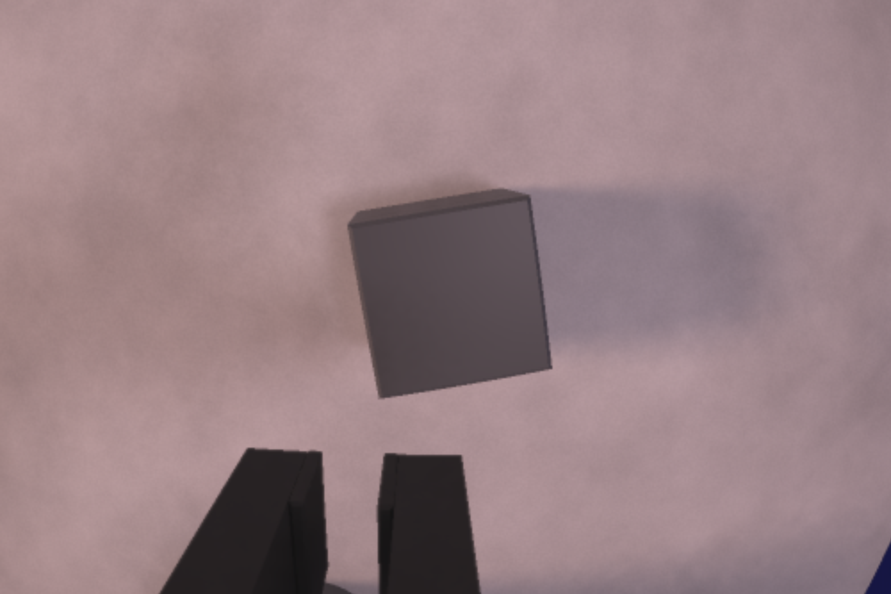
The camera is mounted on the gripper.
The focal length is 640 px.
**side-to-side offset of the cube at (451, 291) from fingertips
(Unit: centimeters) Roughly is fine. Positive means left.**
-2

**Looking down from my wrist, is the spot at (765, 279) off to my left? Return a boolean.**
false

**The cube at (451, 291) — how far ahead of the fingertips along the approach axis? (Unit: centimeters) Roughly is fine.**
6

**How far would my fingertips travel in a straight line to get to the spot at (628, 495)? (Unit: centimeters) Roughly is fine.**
14

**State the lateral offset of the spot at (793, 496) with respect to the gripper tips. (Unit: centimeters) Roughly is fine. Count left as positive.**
-16

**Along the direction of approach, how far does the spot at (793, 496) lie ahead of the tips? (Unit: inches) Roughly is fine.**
4

